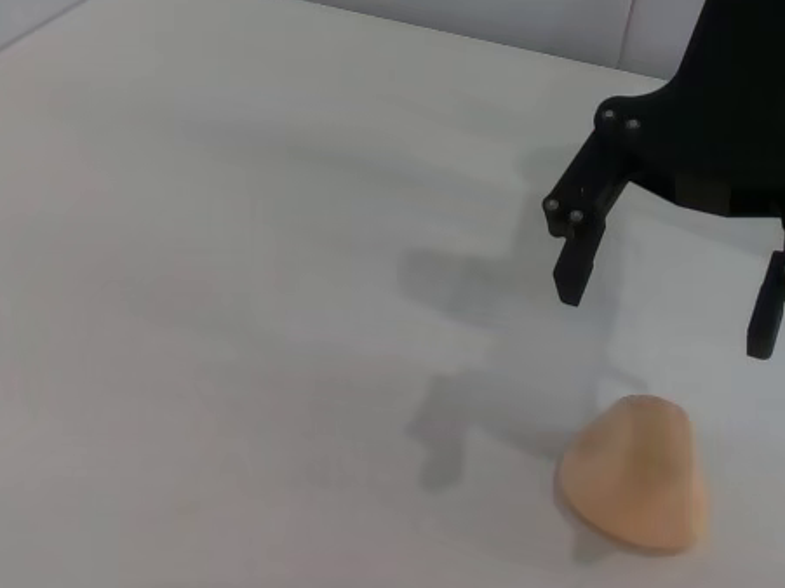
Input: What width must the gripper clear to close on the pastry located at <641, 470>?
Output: That'd be about 5.8 cm.
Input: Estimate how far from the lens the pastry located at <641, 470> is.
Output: Close to 41.7 cm.
